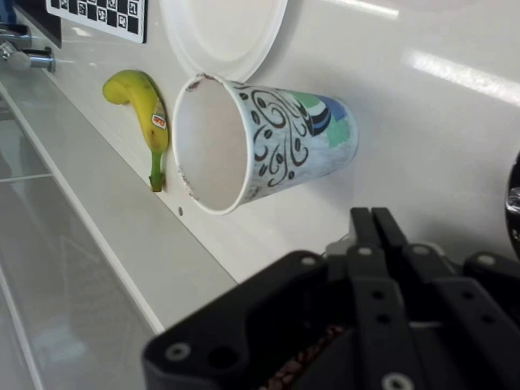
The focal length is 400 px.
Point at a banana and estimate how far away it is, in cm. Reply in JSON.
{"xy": [128, 87], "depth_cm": 51.9}
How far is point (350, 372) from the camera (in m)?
0.081
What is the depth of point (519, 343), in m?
0.078
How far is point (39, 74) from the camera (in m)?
0.910
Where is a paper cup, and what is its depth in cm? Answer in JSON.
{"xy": [262, 137], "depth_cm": 22.2}
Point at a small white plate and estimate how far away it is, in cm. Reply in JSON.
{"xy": [221, 31], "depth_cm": 40.1}
